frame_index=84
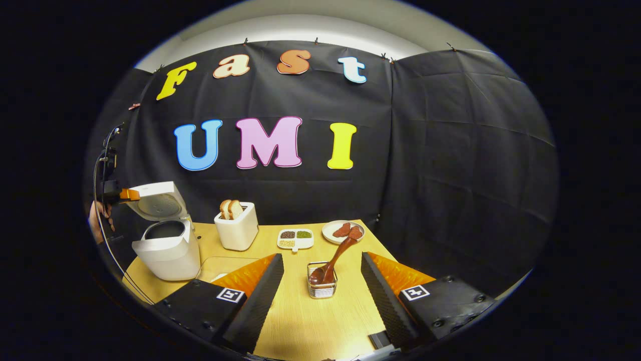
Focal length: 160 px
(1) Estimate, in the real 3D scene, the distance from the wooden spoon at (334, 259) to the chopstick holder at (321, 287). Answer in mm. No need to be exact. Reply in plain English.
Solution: I get 98 mm.
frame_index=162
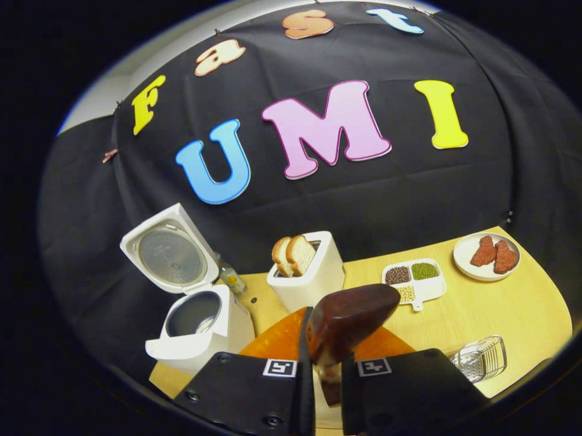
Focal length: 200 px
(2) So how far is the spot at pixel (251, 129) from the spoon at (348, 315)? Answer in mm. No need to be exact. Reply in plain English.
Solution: Just about 684 mm.
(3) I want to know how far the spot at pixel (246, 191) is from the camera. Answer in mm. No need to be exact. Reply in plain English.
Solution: 696 mm, roughly.
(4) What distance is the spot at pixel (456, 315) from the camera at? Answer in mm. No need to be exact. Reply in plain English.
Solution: Close to 240 mm.
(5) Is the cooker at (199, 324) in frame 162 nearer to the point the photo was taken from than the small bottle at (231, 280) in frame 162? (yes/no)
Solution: yes
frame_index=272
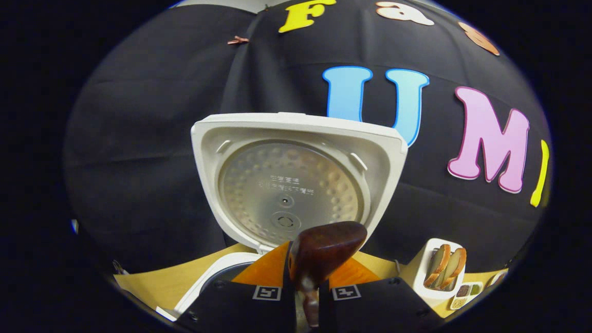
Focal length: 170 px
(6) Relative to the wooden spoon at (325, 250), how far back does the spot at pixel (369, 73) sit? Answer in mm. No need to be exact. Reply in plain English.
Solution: Approximately 319 mm.
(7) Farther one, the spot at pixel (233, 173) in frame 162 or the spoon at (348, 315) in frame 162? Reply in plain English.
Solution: The spot at pixel (233, 173) in frame 162 is the more distant one.
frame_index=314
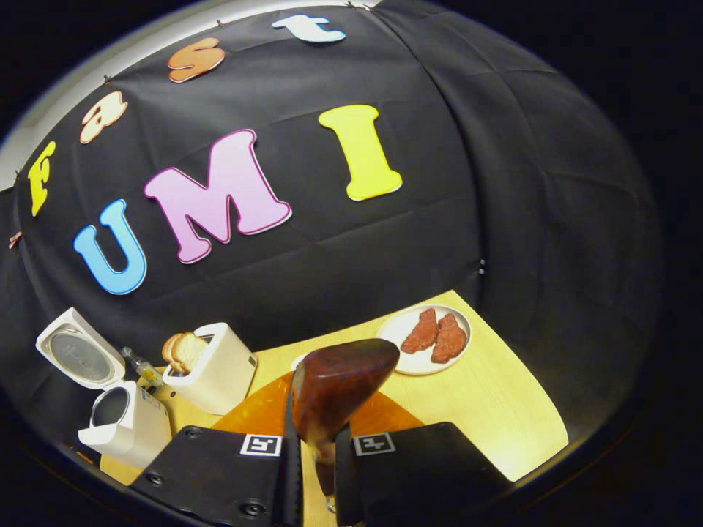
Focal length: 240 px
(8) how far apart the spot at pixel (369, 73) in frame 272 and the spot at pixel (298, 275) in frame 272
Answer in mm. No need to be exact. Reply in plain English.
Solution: Somewhere around 536 mm.
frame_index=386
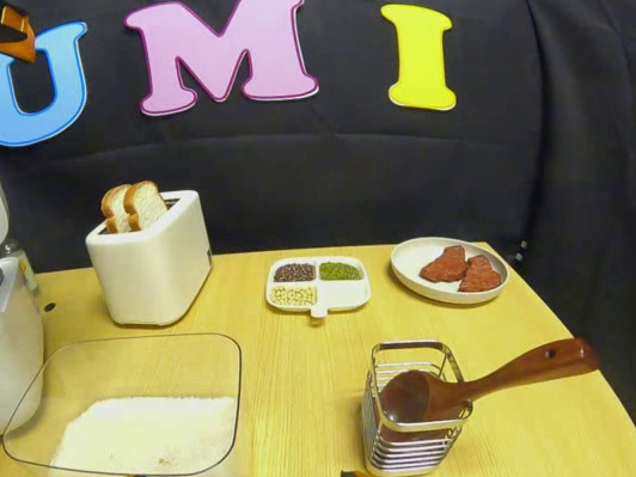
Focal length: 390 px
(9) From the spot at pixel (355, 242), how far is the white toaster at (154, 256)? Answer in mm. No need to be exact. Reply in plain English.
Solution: 525 mm
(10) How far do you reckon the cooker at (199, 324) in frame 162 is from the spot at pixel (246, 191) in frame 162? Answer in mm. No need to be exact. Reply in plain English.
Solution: Around 523 mm.
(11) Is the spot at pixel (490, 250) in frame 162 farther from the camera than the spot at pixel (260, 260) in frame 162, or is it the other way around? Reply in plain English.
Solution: The spot at pixel (260, 260) in frame 162 is further.
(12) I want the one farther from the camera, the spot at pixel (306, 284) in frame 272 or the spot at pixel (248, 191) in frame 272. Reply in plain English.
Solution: My answer is the spot at pixel (248, 191) in frame 272.
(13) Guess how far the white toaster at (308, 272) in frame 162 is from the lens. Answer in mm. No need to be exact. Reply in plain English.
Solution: Somewhere near 381 mm.
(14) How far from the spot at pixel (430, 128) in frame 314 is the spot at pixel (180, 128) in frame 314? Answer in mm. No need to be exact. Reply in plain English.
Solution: Close to 737 mm.
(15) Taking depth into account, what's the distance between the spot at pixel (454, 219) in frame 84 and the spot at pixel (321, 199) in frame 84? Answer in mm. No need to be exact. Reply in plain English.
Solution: Straight line: 794 mm.
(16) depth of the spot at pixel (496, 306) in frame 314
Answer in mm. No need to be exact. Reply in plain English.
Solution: I'd estimate 773 mm.
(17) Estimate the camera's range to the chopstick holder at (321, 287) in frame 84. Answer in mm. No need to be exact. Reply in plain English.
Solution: The chopstick holder at (321, 287) in frame 84 sits about 334 mm away.
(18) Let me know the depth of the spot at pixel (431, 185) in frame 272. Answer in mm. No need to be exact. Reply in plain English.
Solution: Around 358 mm.
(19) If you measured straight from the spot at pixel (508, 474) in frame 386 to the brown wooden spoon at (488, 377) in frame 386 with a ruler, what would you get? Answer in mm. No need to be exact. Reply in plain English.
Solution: Close to 161 mm.
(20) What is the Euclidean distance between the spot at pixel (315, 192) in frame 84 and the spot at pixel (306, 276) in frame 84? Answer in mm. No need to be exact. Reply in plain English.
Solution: Roughly 569 mm in a straight line.
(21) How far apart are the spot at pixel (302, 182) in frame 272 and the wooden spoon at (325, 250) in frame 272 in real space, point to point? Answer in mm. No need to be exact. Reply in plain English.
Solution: I'd say 123 mm.
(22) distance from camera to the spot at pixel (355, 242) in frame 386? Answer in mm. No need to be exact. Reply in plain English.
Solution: The depth is 905 mm.
